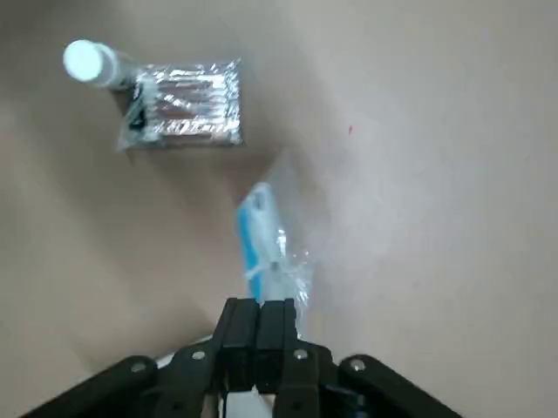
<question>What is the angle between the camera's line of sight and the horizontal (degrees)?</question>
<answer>Around 79°.</answer>
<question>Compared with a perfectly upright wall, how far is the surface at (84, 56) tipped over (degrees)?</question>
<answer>Around 67°.</answer>
